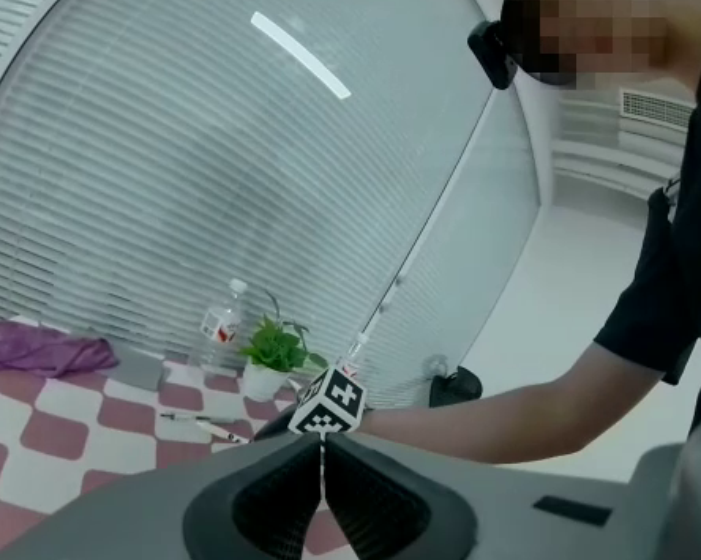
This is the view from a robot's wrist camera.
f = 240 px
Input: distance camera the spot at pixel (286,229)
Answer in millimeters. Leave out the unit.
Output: 547
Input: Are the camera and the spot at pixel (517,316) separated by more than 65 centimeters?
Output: yes
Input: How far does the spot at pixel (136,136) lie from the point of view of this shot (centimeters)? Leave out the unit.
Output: 30.8
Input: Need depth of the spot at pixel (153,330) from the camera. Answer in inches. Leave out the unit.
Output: 16.2
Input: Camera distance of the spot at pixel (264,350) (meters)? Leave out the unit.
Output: 0.457
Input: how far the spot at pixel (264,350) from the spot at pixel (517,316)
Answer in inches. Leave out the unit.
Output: 66.9
